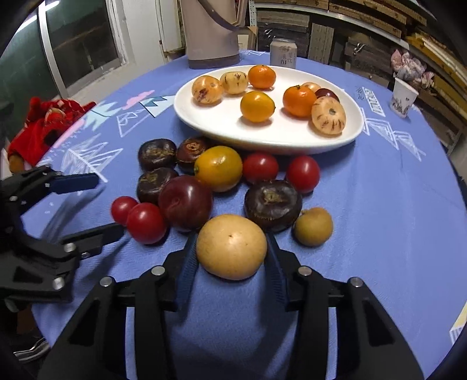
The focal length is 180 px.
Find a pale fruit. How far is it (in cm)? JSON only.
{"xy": [231, 246], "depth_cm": 9.8}
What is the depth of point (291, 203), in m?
0.122
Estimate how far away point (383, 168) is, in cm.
16.2
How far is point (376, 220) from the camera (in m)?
0.126
